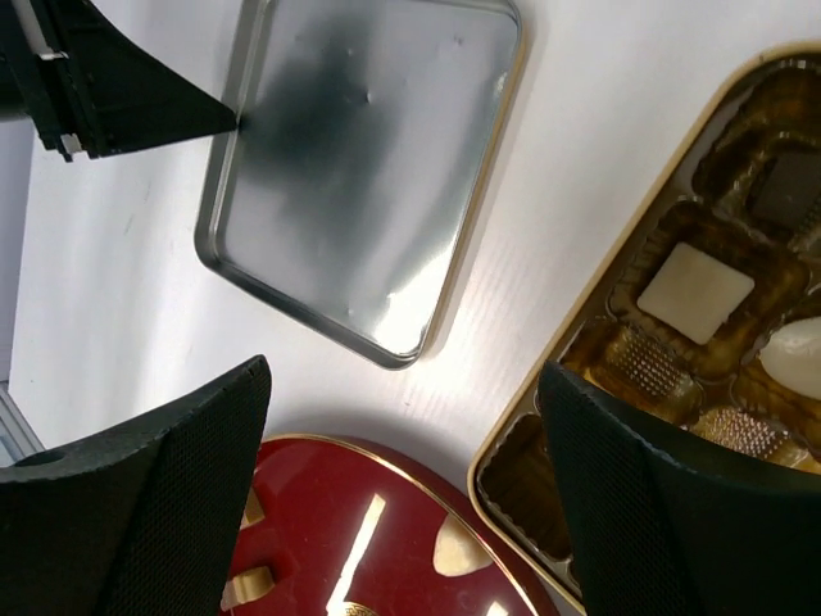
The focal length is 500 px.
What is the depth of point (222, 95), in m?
0.327
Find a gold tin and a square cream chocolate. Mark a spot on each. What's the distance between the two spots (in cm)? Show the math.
Gold tin: at (731, 212), depth ~ 15.3 cm
Square cream chocolate: at (694, 294), depth ~ 16.7 cm
Difference in the image plane ~ 2.5 cm
Depth difference = 16.7 - 15.3 = 1.4 cm
Straight-line distance = sqrt(difference in the image plane**2 + depth difference**2) = sqrt(2.5**2 + 1.4**2) = 2.9 cm
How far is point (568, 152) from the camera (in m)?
0.210
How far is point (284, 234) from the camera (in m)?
0.310
